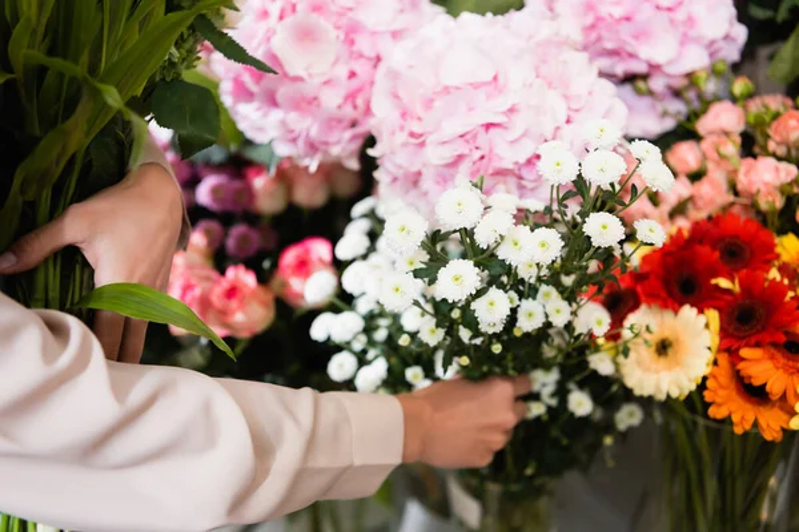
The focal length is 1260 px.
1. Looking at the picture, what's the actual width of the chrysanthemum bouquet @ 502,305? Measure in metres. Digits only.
0.301
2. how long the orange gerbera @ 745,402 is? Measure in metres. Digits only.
0.080
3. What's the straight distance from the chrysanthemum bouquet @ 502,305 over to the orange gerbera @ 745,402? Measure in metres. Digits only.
0.241
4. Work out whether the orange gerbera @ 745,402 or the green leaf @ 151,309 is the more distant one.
orange gerbera
